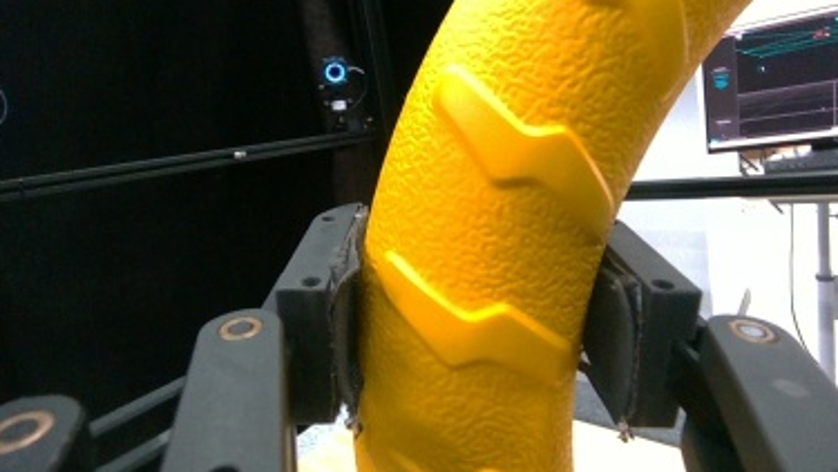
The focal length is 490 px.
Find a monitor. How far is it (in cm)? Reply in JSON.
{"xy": [805, 72], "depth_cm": 128.4}
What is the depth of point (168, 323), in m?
1.204
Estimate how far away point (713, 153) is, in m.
1.464
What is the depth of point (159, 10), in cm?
114.6
